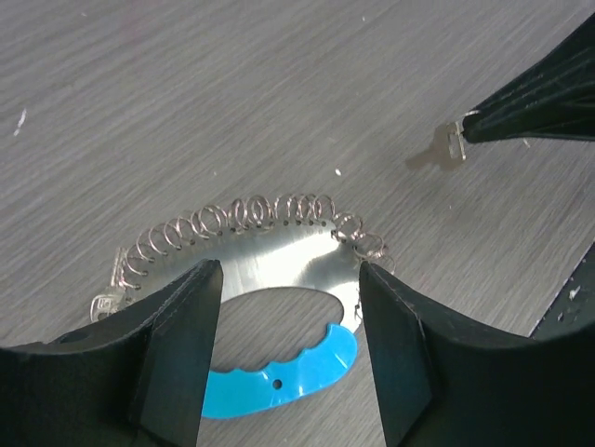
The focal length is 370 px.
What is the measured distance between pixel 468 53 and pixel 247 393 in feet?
1.198

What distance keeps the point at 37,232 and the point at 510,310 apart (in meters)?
0.343

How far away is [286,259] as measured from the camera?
10.22 inches

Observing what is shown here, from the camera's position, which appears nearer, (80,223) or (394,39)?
(80,223)

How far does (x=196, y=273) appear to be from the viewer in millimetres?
125

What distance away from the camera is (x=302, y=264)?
260 mm

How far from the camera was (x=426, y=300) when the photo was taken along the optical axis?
101 mm

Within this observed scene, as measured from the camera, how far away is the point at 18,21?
292 millimetres

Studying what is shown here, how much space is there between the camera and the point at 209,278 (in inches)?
4.97

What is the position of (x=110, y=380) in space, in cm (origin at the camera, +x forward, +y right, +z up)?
(6.0, -3.1, -2.6)

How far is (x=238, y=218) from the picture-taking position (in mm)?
265

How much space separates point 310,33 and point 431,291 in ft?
0.822

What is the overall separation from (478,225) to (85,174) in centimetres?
30.3

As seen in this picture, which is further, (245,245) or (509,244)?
(509,244)

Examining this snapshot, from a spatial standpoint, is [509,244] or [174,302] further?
[509,244]

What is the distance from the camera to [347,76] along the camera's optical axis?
0.325 m

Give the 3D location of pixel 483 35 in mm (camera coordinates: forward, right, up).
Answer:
(371, 191, 195)

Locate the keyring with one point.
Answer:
(278,256)
